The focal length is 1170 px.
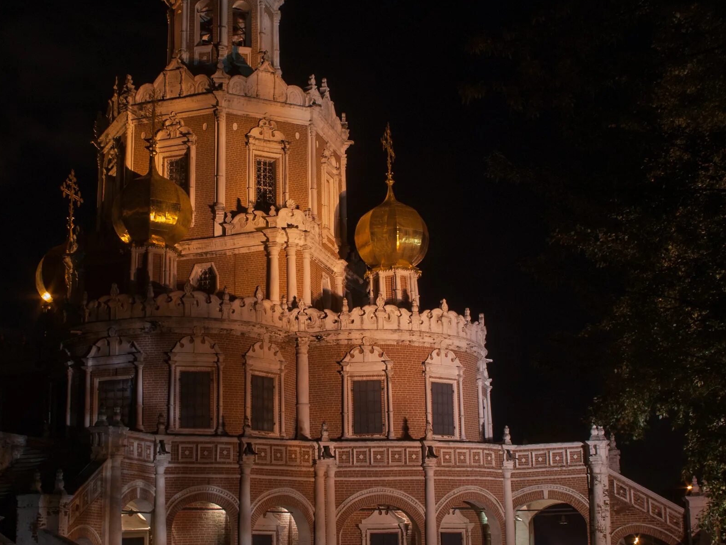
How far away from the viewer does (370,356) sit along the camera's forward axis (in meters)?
39.3

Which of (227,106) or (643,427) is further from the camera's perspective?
(227,106)

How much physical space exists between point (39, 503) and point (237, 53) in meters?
23.0

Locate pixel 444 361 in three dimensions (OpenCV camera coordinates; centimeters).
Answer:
(277, 303, 4012)

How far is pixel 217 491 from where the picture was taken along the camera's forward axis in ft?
114

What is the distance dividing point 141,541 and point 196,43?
19.9 metres

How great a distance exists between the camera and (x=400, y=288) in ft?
144

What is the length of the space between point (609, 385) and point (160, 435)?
60.7 feet

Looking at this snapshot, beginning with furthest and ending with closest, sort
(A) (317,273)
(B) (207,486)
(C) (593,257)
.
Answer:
(A) (317,273), (B) (207,486), (C) (593,257)

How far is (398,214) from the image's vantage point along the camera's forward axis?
4371 centimetres

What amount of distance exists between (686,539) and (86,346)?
1964 centimetres

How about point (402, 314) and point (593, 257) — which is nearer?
point (593, 257)

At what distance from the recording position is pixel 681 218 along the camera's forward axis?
1520 centimetres

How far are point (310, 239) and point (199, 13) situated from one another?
11.7m

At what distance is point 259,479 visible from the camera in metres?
35.6

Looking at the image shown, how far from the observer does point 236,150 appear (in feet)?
140

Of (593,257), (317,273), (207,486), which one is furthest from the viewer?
(317,273)

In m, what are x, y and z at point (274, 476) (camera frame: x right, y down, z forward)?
(-2.72, 6.27, 36.07)

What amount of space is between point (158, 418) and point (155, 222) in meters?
7.70

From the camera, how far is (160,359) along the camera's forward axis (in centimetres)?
3613

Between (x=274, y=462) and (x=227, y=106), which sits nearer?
(x=274, y=462)

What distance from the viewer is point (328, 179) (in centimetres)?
4573

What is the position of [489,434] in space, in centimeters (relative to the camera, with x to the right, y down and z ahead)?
(452, 576, 4190)
